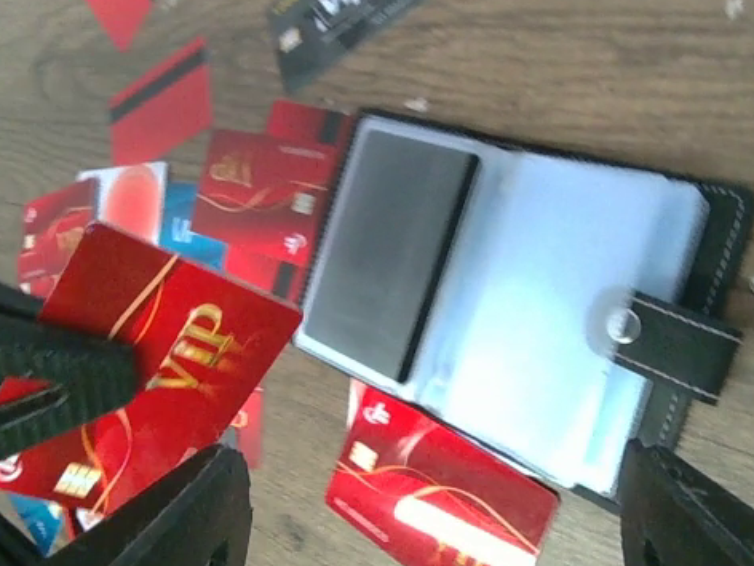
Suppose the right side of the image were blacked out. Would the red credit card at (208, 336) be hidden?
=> no
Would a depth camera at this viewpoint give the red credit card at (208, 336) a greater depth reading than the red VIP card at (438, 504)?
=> no
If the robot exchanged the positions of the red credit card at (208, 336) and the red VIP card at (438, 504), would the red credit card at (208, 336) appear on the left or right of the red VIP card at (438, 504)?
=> right
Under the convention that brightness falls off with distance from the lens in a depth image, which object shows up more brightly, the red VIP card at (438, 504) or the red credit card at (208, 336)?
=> the red credit card
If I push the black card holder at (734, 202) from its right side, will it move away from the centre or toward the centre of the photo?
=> toward the centre
